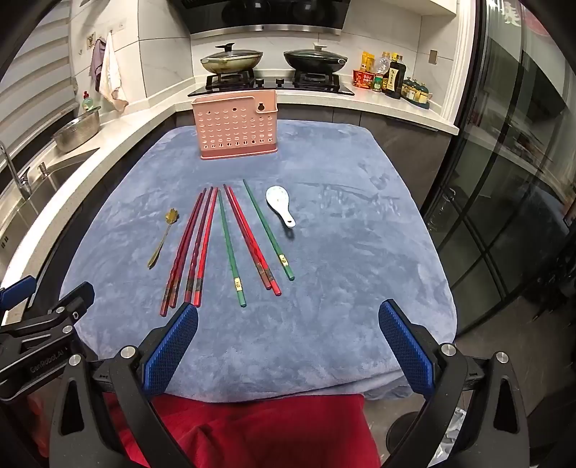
Is the white ceramic spoon seen at (280, 206) set back farther from the camera than the pink utensil holder seen at (236, 124)?
No.

How much farther into the scene does the point at (335, 93) lie than the point at (305, 310)? Tell me briefly.
Just about 0.532 meters.

Please tell me the depth of the point at (213, 327) as seen from the camera. Tell me briefly.
Approximately 0.243 meters.

Estimate the distance that separates the pink utensil holder seen at (236, 124) and the white ceramic spoon seen at (280, 206). Tell me briefly.
That's roughly 0.227 meters.

From where the camera sits, does the point at (261, 226) lie nearer than the point at (230, 86)?
Yes.

Give me the depth of the point at (455, 104). Tell me briefly.
Roughly 0.712 meters from the viewpoint.

the depth at the point at (185, 260)? Tell me briefly.
About 0.302 meters.

Give an estimate of the distance between the point at (185, 260) and the point at (455, 104). Tell me briefly.
They're about 1.270 meters apart.

